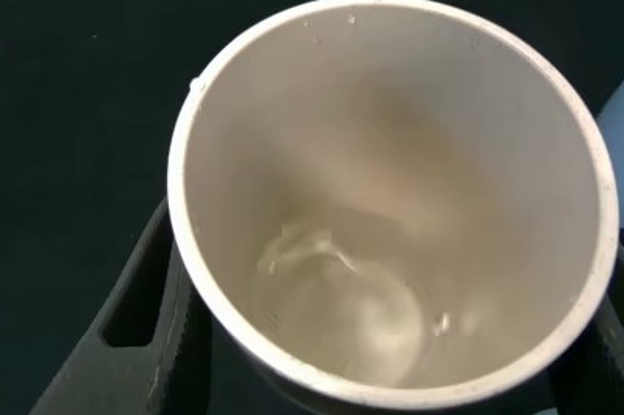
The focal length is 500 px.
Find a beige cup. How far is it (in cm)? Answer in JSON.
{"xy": [386, 141], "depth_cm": 12.5}
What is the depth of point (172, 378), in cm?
7.4
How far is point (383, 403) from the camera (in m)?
0.062
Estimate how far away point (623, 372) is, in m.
0.074
